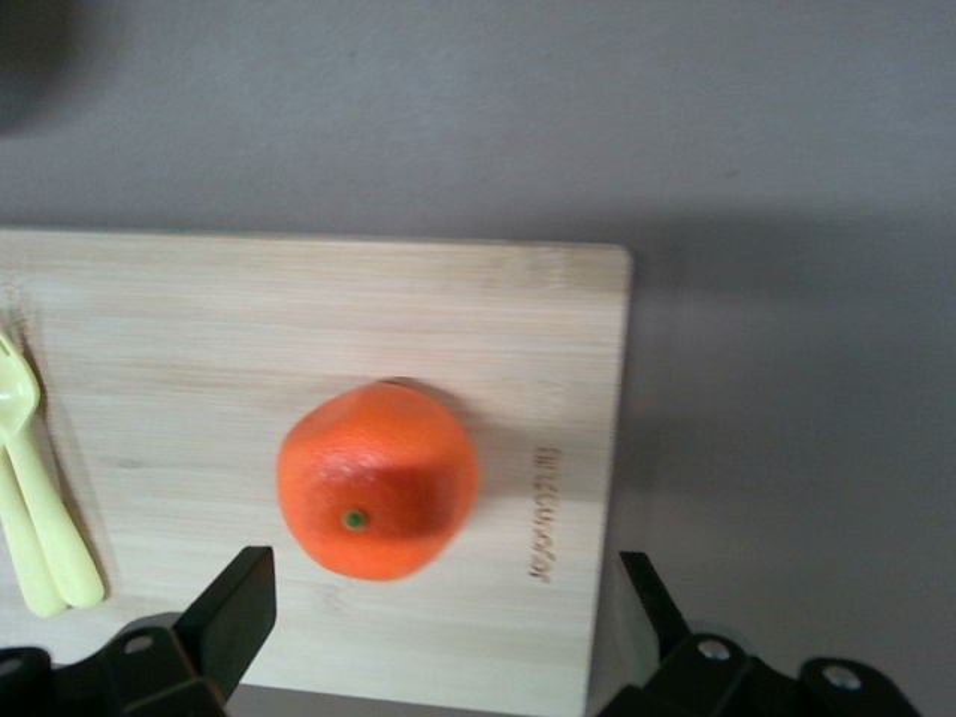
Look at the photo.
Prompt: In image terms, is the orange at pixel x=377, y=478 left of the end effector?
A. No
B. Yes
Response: B. Yes

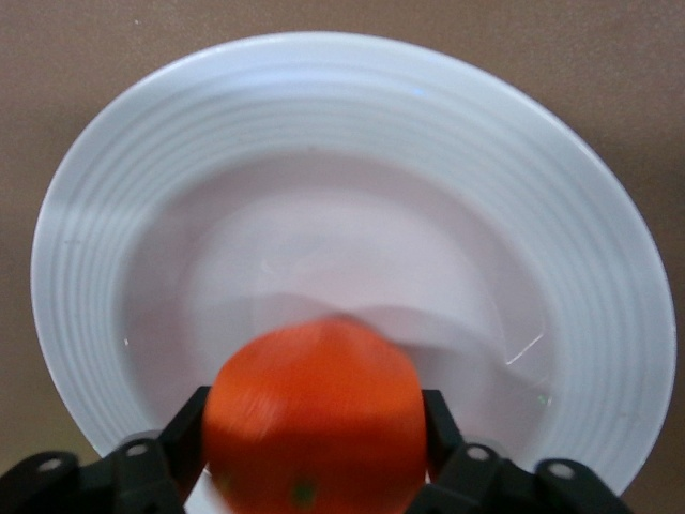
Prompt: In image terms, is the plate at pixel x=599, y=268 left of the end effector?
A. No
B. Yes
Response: A. No

